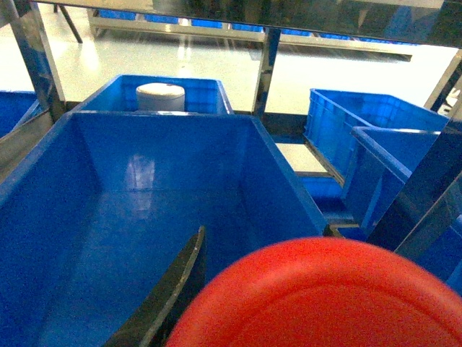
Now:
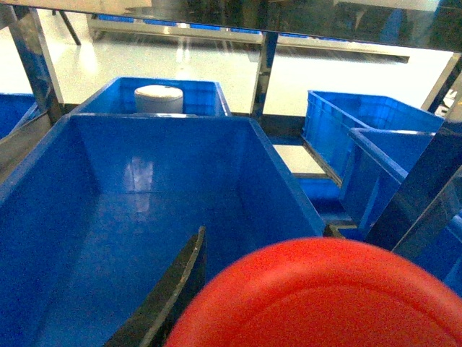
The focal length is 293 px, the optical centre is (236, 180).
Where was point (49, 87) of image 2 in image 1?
[51, 84]
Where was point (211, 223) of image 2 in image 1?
[212, 222]
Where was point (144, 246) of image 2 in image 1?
[146, 244]
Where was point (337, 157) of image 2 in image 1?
[339, 155]
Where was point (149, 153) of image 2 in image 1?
[151, 151]
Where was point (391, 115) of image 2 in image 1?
[394, 113]
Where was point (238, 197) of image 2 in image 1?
[240, 196]
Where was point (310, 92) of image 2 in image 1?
[312, 90]
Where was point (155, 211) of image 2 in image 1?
[157, 209]
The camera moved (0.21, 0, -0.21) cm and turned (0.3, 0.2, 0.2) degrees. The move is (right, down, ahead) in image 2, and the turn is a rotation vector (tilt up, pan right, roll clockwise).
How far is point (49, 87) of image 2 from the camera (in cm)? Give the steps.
Same point in image 1: (51, 84)
Lens distortion: small
Without the rotation = (51, 84) rotated by (-0.3, -0.2, -0.2) degrees = (50, 86)
Parallax in x = 50 - 49 = 1 px, too small to triangulate
Depth by eye: about 85.2 cm
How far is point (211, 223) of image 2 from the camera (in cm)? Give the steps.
Same point in image 1: (212, 222)
Lens distortion: small
Without the rotation = (212, 222) rotated by (-0.3, -0.2, -0.2) degrees = (211, 224)
Parallax in y = 224 - 223 = 1 px, too small to triangulate
Depth by eye: about 55.6 cm
